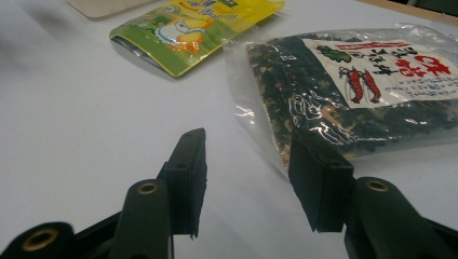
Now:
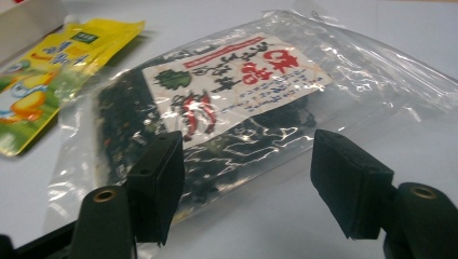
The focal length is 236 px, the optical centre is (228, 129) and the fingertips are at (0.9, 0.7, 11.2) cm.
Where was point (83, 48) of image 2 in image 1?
[226, 9]
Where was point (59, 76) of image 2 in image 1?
[215, 25]
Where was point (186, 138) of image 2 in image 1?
[354, 100]
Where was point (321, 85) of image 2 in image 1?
out of view
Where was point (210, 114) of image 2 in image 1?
[374, 89]
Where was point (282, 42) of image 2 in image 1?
[430, 51]
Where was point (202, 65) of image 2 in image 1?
[354, 50]
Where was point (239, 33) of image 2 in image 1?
[380, 35]
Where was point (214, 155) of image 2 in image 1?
[380, 120]
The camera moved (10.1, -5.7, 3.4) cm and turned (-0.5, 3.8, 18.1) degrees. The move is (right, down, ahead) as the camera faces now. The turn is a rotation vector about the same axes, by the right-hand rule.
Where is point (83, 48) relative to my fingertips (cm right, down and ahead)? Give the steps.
Match in image 1: (226, 9)
Lens distortion: small
Corrected for the turn = (226, 9) rotated by (0.5, -3.8, -18.1) degrees = (172, 15)
Parallax in x = 172 − 83 = 89 px
Pixels from centre = 172 − 228 = -56 px
Depth = (focal length × move right − pixels from centre × move ahead) ÷ parallax = (236 × 10.1 − (-56) × 3.4) ÷ 89 = (2383.6 − (-190.4)) ÷ 89 = 2574 ÷ 89 = 28.9 cm
Right of the camera ≈ -18.0 cm
Down from the camera ≈ -10.1 cm
From the fingertips = (right, down, depth) − fingertips = (-18.0, -10.1, 28.9) − (0.9, 0.7, 11.2) = (-18.9, -10.8, 17.7) cm
Would closing now pinch that exact spot? no
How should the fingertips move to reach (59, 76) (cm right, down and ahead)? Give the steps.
Match in image 1: (215, 25)
Lens distortion: small
Corrected for the turn = (215, 25) rotated by (0.5, -3.8, -18.1) degrees = (167, 33)
Parallax in x = 167 − 59 = 108 px
Pixels from centre = 167 − 228 = -61 px
Depth = (focal length × move right − pixels from centre × move ahead) ÷ parallax = (236 × 10.1 − (-61) × 3.4) ÷ 108 = (2383.6 − (-207.4)) ÷ 108 = 2591 ÷ 108 = 24.0 cm
Right of the camera ≈ -17.4 cm
Down from the camera ≈ -5.5 cm
From the fingertips = (right, down, depth) − fingertips = (-17.4, -5.5, 24.0) − (0.9, 0.7, 11.2) = (-18.3, -6.2, 12.8) cm
Would closing now pinch that exact spot? no
